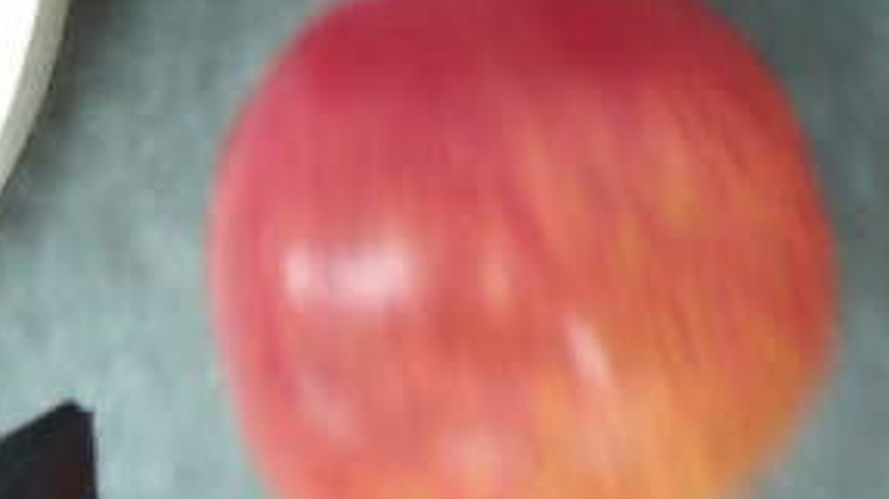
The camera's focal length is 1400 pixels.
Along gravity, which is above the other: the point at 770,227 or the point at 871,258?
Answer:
The point at 770,227 is higher.
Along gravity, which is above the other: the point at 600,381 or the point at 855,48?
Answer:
The point at 600,381 is higher.
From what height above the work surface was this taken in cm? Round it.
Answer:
It's 21 cm up.
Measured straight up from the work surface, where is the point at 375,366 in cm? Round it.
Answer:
It's 8 cm up.
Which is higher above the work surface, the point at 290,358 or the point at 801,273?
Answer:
It's the point at 290,358.
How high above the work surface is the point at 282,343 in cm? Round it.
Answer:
Its height is 7 cm.
